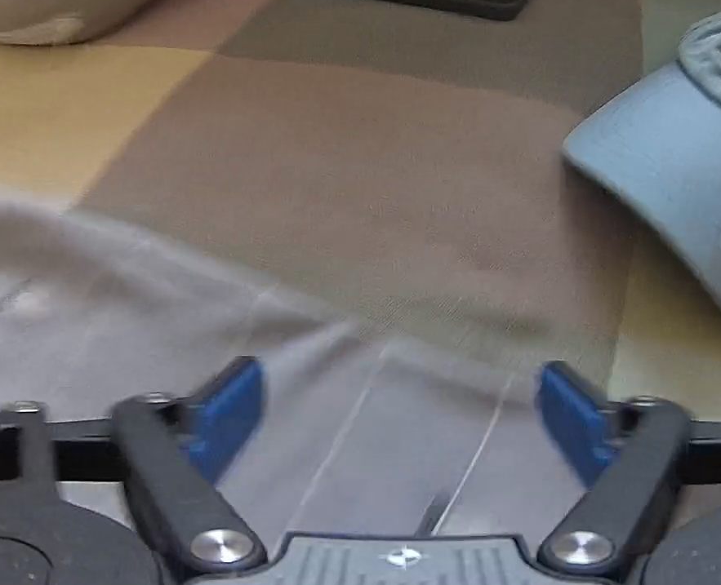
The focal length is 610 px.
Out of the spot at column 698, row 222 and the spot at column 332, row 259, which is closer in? spot at column 698, row 222
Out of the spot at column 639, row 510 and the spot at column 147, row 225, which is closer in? spot at column 639, row 510
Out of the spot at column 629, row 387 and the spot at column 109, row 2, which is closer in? spot at column 629, row 387
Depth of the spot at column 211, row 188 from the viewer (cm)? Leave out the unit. 26.4
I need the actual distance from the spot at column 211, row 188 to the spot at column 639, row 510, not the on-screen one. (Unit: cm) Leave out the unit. 23.5
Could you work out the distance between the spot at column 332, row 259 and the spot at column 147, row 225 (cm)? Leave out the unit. 8.6
